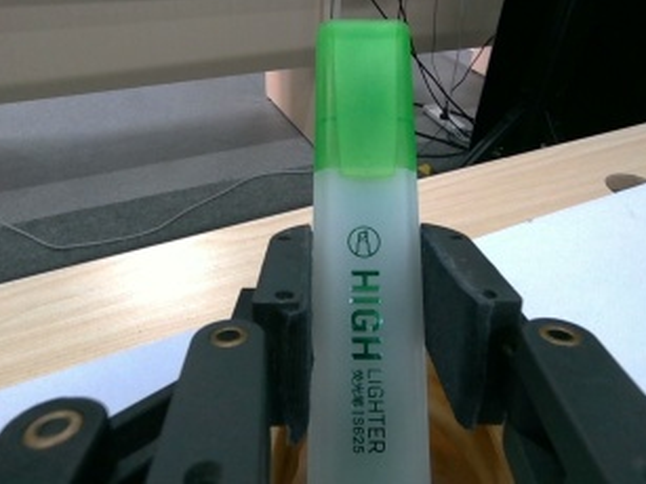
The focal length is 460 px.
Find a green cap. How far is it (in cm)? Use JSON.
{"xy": [362, 64], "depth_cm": 10.3}
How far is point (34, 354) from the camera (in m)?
0.24
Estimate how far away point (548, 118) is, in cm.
136.3
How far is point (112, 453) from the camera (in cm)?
6.0
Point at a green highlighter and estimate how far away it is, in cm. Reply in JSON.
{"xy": [367, 434], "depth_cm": 8.1}
